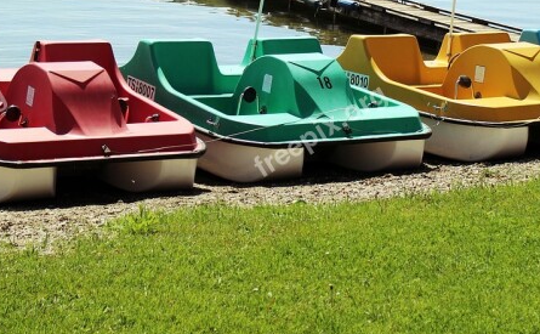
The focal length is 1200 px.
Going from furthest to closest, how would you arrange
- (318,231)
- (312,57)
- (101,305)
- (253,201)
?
(312,57)
(253,201)
(318,231)
(101,305)

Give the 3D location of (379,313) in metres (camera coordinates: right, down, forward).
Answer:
(0.66, 0.89, 7.23)

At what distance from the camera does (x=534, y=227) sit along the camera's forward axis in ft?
29.5

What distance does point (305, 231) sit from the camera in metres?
8.99

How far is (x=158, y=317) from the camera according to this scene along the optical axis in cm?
712

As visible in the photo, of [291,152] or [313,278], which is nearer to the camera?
[313,278]

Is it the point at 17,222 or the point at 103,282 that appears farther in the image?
the point at 17,222

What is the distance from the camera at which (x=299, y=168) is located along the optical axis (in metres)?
12.1

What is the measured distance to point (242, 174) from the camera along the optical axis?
1220 centimetres

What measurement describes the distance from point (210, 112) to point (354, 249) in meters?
4.42

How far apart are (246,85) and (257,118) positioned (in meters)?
0.85

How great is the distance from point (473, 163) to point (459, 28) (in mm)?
9315

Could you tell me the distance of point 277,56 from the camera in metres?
12.8

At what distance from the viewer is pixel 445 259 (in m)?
8.24

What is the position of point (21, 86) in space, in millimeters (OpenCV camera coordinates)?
(-2392, -772, 11782)

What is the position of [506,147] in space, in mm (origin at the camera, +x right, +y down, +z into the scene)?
(2611, -215, 13141)

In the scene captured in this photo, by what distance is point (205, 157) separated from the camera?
12.6m

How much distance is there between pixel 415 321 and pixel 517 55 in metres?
7.16

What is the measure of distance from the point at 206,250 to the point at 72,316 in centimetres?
154

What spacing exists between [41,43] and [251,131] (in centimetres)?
255

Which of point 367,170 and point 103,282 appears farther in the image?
point 367,170

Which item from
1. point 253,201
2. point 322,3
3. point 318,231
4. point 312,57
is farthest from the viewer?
point 322,3

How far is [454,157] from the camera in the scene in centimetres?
1345
